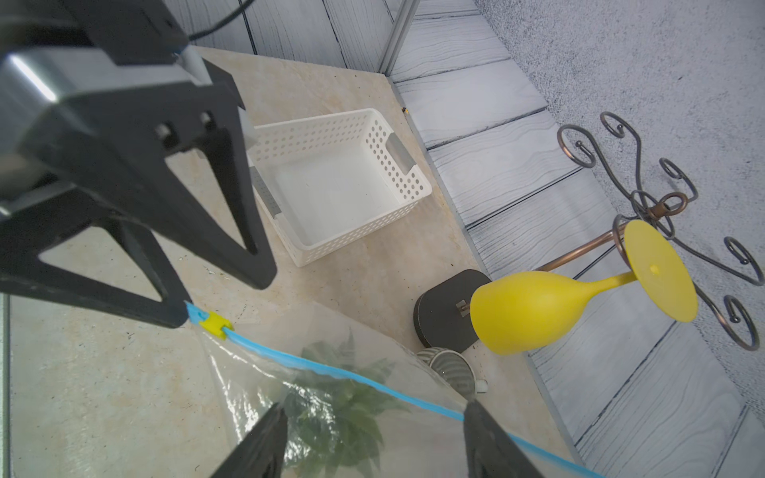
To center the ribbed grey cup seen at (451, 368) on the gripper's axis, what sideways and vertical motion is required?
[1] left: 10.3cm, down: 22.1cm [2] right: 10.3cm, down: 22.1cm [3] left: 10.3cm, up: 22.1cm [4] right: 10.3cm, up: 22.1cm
[2] right: 10.3cm, down: 22.1cm
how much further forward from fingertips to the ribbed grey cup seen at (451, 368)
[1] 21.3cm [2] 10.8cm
[1] 21.3cm
